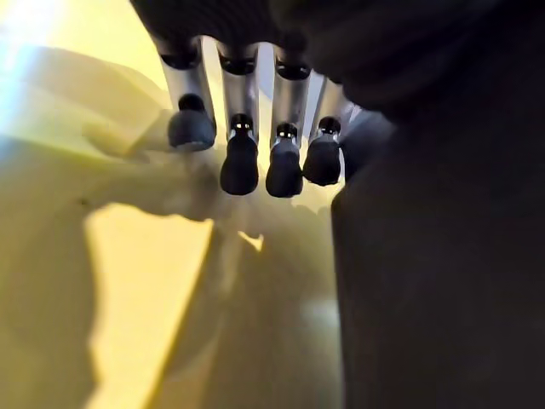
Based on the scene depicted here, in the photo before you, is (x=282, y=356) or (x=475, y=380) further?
(x=282, y=356)

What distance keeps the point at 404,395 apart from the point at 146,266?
0.062 meters

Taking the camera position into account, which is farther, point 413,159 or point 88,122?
point 88,122

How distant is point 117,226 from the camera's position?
0.066 metres

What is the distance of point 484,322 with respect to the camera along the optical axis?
0.040 metres

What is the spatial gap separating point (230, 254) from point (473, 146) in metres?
0.066

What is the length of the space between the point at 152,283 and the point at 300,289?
51 millimetres

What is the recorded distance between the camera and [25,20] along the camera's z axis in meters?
0.091

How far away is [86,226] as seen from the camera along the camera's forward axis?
0.200 feet

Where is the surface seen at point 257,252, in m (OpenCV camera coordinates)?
(-0.007, 0.011, 0.092)

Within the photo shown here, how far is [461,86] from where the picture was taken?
0.148ft

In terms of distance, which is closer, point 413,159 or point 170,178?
point 413,159

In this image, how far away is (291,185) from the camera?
118mm

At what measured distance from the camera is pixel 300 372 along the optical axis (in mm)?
76

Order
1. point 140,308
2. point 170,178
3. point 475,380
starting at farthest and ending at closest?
point 170,178
point 140,308
point 475,380

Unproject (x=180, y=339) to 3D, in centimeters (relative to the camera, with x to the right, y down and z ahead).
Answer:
(-2.2, 2.7, 6.1)

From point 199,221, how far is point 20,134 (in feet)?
0.177

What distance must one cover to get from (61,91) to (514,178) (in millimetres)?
127

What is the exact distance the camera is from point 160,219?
73mm

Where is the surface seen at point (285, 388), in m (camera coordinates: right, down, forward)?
(0.002, 0.046, 0.074)

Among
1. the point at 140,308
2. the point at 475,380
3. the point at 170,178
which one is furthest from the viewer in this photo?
the point at 170,178

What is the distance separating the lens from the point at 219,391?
63mm
